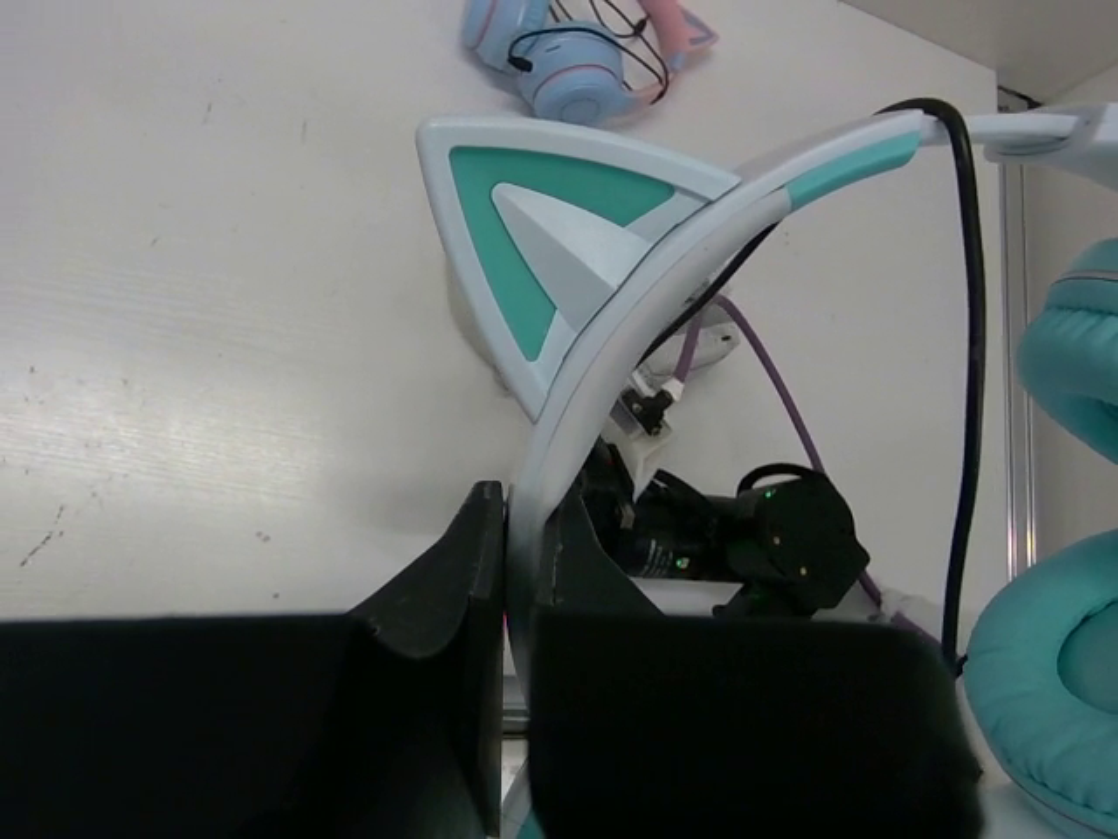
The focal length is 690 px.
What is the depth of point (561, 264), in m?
0.112
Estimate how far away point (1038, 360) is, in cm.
14.9
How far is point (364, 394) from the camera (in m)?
0.494
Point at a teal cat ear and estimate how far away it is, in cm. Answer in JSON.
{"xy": [549, 208], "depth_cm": 11.1}
